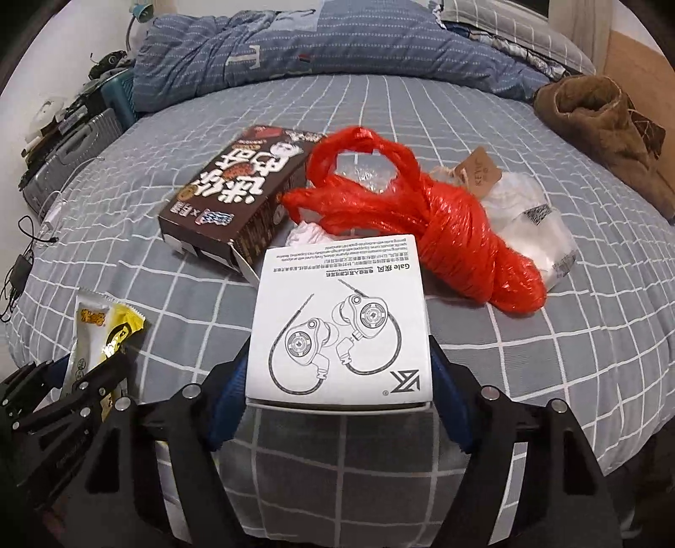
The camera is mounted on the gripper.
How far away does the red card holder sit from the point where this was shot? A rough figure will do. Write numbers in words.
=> can't see any red card holder
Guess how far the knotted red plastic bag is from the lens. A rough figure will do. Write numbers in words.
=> fourteen centimetres
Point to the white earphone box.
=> x=337, y=304
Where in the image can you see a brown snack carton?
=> x=236, y=189
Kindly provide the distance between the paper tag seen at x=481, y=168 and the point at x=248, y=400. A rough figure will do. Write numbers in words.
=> twenty-two centimetres
